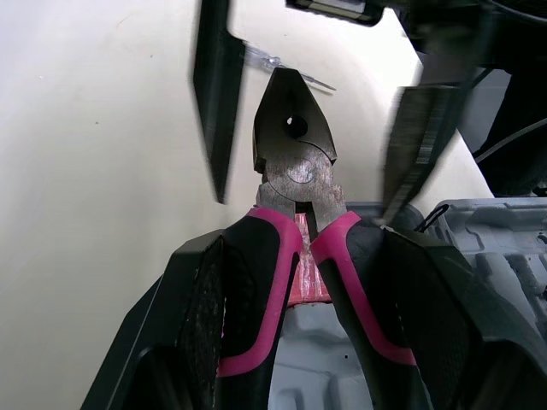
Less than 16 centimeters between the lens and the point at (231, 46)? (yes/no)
yes
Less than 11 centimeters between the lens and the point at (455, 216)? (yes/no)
no
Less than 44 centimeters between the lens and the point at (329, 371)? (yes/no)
yes
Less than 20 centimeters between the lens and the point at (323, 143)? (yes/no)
yes
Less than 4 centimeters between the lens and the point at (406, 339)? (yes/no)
no
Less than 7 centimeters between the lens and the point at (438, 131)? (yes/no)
no
